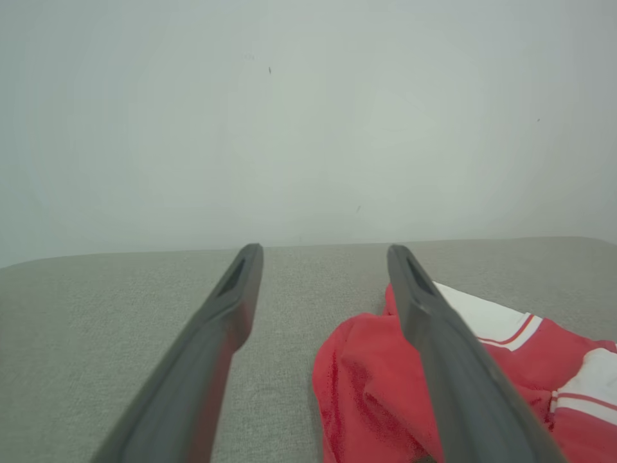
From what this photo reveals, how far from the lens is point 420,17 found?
539mm

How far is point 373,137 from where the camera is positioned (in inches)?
23.65

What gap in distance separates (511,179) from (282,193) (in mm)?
517

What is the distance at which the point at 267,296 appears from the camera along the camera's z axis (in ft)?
1.098

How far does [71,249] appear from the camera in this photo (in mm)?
570

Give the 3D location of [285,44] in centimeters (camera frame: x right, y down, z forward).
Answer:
(-3.8, -30.5, 51.6)

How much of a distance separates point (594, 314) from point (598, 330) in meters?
0.030

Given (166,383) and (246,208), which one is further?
(246,208)

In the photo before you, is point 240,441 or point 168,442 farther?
point 240,441

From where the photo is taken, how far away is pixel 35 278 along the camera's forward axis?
14.48 inches

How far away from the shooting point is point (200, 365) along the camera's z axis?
6.6cm

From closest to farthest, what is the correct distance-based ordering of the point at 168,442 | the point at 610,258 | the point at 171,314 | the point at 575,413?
the point at 168,442
the point at 575,413
the point at 171,314
the point at 610,258

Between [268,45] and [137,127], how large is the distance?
253 mm

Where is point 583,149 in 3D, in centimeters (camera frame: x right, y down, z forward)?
(64.0, -19.2, 69.8)

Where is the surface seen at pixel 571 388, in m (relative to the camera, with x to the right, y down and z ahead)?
(0.196, 0.117, 0.215)

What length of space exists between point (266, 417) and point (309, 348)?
70mm

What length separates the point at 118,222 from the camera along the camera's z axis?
56.9 cm

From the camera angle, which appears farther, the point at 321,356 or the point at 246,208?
the point at 246,208

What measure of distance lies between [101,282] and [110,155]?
10.58 inches

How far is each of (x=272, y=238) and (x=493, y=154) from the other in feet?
1.651

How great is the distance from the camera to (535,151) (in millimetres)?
678

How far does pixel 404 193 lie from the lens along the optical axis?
0.656 m

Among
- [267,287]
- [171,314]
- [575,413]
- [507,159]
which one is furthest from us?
[507,159]
